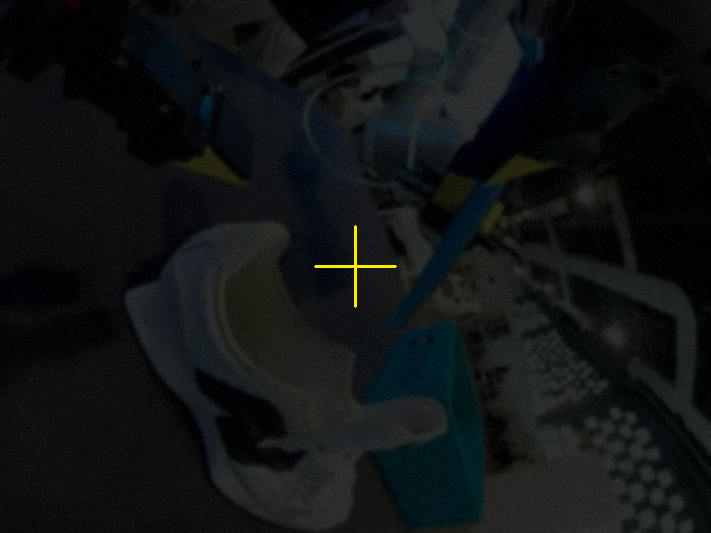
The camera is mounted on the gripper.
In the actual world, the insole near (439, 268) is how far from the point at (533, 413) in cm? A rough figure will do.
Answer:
about 774cm
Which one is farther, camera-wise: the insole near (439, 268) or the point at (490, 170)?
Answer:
the insole near (439, 268)
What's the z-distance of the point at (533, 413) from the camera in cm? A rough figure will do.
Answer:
about 583cm
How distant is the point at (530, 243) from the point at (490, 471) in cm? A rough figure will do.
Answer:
about 555cm
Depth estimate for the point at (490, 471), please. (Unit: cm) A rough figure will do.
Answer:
about 519cm
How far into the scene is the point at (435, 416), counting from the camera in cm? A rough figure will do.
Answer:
about 20cm
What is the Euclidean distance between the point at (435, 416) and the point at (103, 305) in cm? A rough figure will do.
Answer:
about 25cm
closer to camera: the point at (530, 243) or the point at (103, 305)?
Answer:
the point at (103, 305)
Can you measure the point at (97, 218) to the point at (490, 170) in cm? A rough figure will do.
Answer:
about 25cm
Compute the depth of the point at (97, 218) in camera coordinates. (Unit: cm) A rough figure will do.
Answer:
about 18cm
